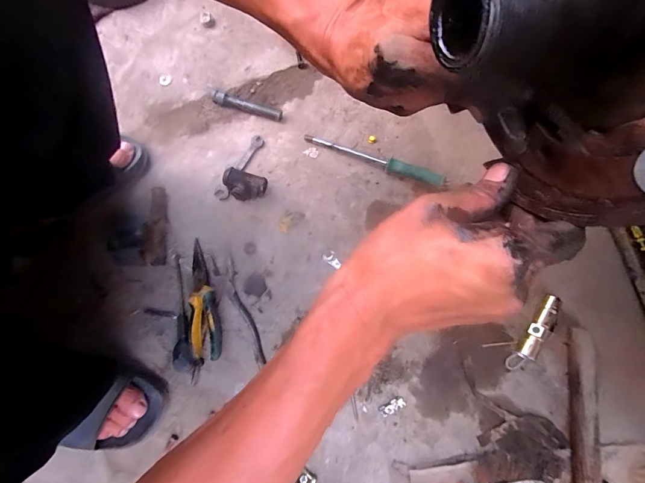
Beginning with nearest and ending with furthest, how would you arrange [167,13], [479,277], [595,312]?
1. [479,277]
2. [595,312]
3. [167,13]

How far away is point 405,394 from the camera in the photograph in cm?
49.3

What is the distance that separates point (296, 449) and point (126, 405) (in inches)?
15.78

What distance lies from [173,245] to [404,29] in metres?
0.478

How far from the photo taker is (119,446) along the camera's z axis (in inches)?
18.30

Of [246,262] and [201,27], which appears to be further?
[201,27]

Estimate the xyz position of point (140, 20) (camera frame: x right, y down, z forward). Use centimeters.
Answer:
(-35.4, -43.0, 65.6)

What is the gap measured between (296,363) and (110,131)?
0.495 m

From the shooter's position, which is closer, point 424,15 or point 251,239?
point 424,15

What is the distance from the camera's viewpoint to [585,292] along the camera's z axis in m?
0.527

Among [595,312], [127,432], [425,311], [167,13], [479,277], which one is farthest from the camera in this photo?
[167,13]

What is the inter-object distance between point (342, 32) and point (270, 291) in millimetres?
385

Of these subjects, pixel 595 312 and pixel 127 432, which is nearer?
pixel 127 432

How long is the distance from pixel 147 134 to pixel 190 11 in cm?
25.7

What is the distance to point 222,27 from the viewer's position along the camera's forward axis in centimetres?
64.8

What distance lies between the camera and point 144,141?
0.605m

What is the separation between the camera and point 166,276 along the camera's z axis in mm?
537

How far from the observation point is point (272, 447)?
0.595 feet

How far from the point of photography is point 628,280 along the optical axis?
52.0cm

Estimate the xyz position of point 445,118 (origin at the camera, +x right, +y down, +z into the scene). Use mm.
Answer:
(215, -215, 591)

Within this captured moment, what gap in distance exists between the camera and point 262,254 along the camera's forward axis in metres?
0.552

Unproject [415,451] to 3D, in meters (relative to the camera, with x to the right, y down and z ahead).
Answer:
(0.131, 0.296, 0.474)

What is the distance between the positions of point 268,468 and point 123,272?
45.9 centimetres
